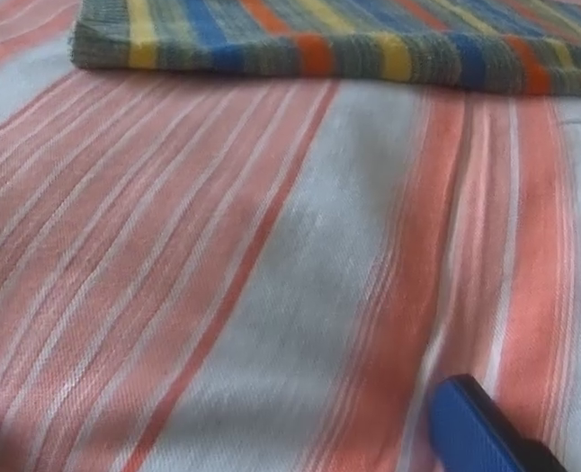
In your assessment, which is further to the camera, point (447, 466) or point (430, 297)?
point (430, 297)

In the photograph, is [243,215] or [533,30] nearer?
[243,215]

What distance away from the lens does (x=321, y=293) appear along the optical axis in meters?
0.108

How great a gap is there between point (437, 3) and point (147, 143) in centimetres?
18.8

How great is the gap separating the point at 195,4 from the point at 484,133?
13.3cm

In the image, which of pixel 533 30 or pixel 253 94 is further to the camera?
pixel 533 30

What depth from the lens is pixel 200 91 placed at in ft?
0.523

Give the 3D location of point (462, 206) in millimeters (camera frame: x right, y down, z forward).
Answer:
(43, -7, 134)

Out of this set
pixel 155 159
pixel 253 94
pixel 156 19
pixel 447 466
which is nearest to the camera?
pixel 447 466

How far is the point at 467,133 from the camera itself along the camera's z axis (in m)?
0.160

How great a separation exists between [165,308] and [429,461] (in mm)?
54

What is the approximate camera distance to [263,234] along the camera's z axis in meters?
0.117

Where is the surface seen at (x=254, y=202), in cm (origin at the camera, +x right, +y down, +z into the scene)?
(-0.8, -0.7, 12.4)

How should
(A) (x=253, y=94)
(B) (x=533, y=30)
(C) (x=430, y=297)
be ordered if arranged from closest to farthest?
(C) (x=430, y=297), (A) (x=253, y=94), (B) (x=533, y=30)

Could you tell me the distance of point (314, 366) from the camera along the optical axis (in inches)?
3.76

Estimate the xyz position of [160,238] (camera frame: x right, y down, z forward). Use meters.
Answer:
(-0.027, 0.001, 0.112)

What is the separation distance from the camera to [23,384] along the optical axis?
0.084 m

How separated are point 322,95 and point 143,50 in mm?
58

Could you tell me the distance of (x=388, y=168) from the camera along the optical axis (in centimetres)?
14.1

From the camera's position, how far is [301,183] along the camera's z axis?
132 mm

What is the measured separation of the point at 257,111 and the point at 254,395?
0.293ft

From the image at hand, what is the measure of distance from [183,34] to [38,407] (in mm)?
148

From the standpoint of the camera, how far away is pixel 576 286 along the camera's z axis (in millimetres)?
117
